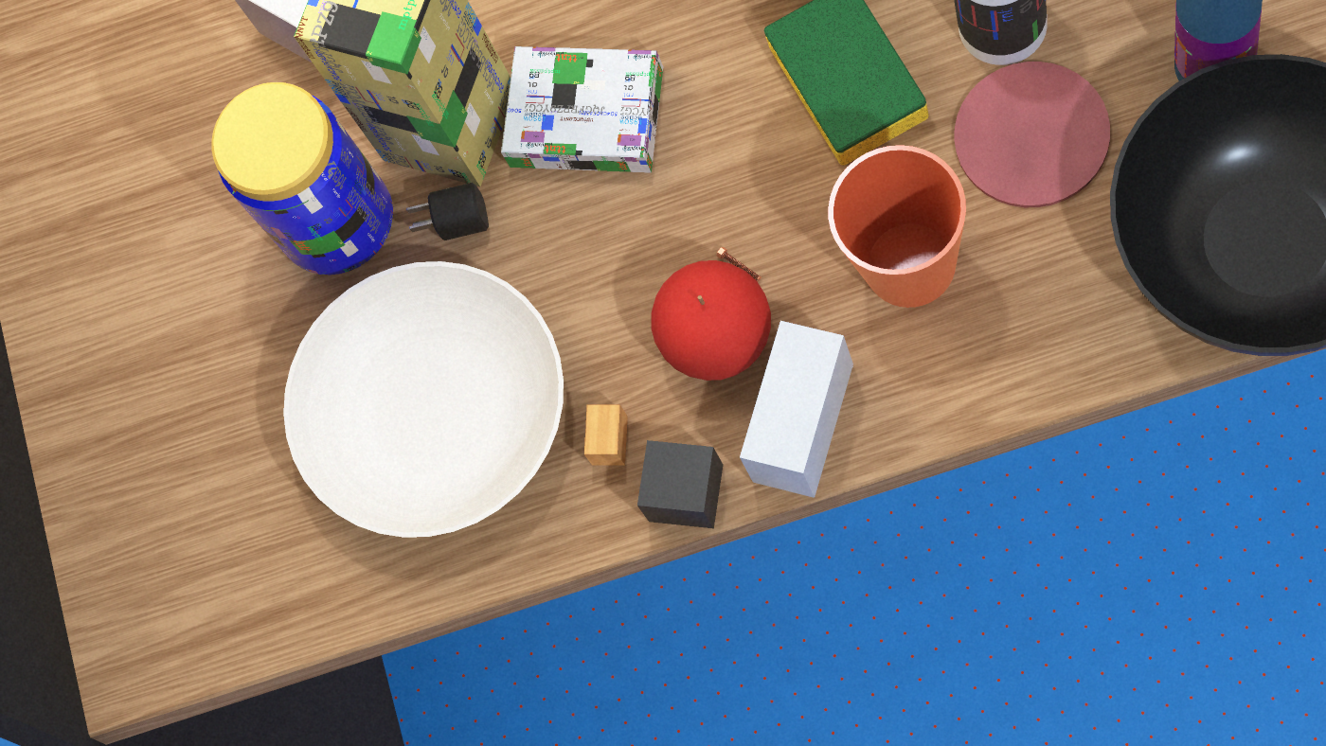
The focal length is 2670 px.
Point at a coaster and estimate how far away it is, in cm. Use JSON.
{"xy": [1032, 134], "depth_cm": 163.1}
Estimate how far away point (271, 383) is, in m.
1.672
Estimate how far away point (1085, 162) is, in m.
1.620
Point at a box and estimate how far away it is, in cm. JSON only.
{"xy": [582, 109], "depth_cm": 166.1}
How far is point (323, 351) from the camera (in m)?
1.646
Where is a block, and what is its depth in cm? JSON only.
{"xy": [605, 435], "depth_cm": 159.7}
